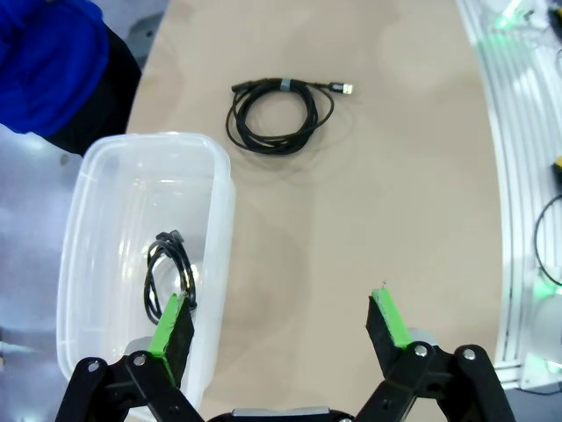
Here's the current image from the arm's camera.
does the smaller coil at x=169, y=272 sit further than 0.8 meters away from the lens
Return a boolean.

False

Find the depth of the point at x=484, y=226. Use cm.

~37.5 centimeters.

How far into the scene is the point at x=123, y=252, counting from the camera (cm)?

~43.7 centimeters.

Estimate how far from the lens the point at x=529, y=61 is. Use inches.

~21.4 inches.

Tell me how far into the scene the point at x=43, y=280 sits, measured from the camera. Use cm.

~151.0 centimeters.

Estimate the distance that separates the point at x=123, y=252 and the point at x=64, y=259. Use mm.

~103 millimeters.

